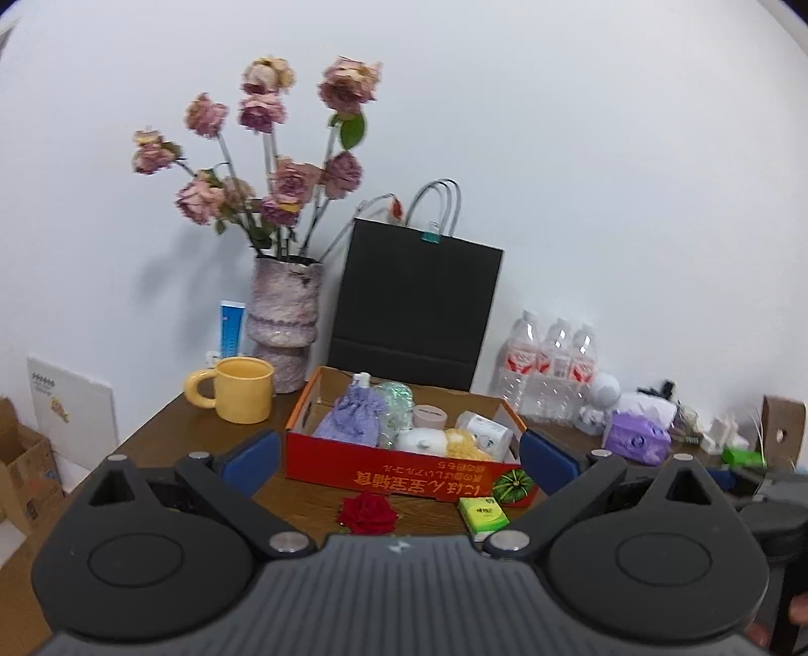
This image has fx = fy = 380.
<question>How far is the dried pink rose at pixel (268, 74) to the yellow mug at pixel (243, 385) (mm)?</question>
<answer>450</answer>
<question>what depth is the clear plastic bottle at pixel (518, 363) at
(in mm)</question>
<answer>706</answer>
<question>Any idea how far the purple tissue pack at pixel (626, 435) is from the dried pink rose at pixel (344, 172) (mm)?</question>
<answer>686</answer>
